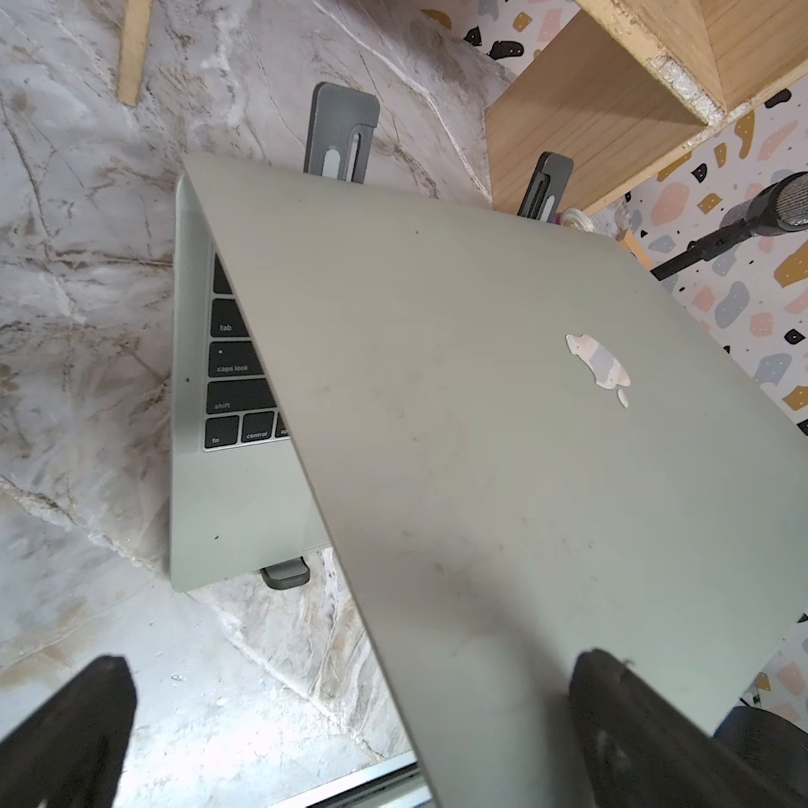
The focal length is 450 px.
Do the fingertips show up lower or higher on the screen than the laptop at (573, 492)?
lower
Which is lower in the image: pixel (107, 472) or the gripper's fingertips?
the gripper's fingertips
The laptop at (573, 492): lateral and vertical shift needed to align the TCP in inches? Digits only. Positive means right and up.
+2.8, +0.1
